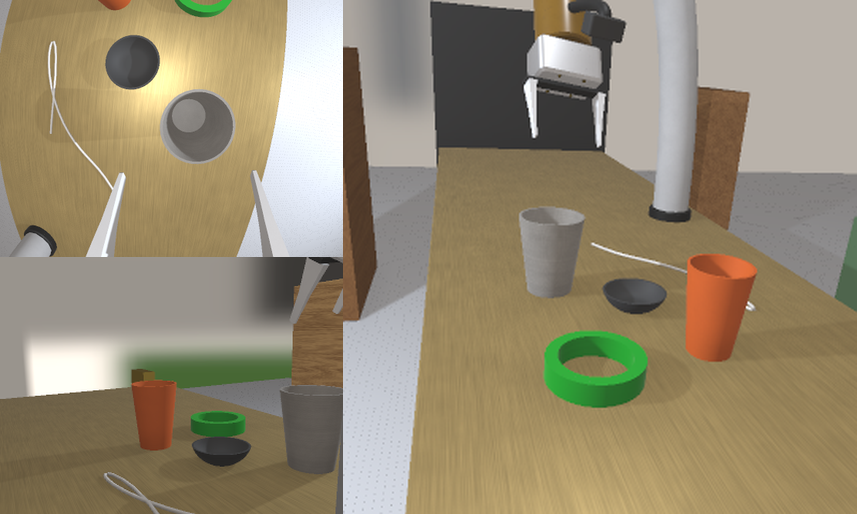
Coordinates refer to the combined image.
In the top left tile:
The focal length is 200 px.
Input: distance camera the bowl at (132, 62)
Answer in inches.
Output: About 11.7 inches from the camera.
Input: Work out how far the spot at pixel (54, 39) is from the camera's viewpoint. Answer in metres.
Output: I'd say 0.288 metres.
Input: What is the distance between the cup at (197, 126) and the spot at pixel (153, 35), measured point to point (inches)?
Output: 6.5 inches
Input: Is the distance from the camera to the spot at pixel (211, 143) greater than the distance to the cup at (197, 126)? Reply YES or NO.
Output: NO
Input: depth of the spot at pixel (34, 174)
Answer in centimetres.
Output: I'd say 33.6 centimetres.
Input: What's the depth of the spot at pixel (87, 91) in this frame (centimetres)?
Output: 30.8 centimetres or so.
